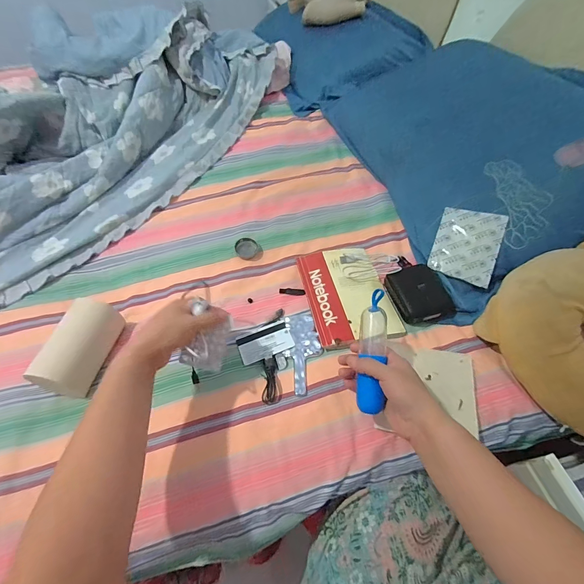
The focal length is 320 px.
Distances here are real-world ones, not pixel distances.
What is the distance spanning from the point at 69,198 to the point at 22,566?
671mm

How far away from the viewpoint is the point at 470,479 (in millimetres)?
307

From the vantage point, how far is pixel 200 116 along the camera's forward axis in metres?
0.881

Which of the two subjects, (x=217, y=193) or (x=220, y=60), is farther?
(x=220, y=60)

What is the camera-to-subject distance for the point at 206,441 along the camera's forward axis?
1.414 ft

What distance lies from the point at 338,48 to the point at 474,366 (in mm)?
1092

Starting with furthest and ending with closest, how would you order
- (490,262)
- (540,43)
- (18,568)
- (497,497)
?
(540,43)
(490,262)
(497,497)
(18,568)

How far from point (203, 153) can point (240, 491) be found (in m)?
0.737

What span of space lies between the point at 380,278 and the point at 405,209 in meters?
0.199

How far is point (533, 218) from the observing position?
529mm

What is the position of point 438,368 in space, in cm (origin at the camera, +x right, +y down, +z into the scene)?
(21.8, 11.4, 47.4)

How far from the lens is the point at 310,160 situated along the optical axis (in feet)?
2.718

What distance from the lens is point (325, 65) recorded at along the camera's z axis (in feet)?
3.363

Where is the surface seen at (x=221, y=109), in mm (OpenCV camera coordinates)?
(-191, -492, 859)

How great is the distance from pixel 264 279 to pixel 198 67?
2.212 ft

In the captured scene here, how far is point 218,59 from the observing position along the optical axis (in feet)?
3.000

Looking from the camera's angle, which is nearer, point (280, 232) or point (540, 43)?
point (280, 232)

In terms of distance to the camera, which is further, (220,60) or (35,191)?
(220,60)

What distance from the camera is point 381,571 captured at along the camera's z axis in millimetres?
375

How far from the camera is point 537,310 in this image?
0.436 m

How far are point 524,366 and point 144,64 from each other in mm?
1041

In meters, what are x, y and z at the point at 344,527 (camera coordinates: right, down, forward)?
(0.070, 0.314, 0.424)

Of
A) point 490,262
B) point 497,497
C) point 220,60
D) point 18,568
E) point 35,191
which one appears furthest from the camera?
point 220,60
